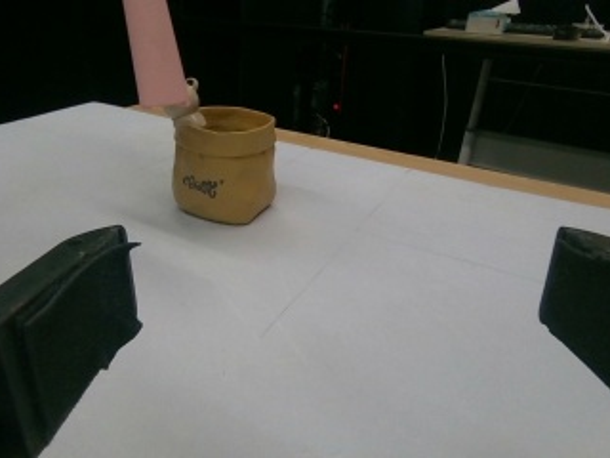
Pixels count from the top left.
So how far away from us is the pot at [223, 165] in this picture? ~0.30 metres
Which is further off, the pink handle at [155, 52] or point [300, 83]? point [300, 83]
From this vantage point, how far off is point [607, 168]? ~1.44 metres
How far is the pink handle at [155, 52] away from the pot at [223, 165]? ~0.09 metres
Can you measure point [607, 168] to point [60, 71]? ~1.82 metres
How far off is point [498, 126] from whoever took this picture? ~1.58 metres
Is distance camera to point [60, 71] smaller than 0.7 metres? no
For this image, determine the depth of point [75, 46]. ~1.25 metres
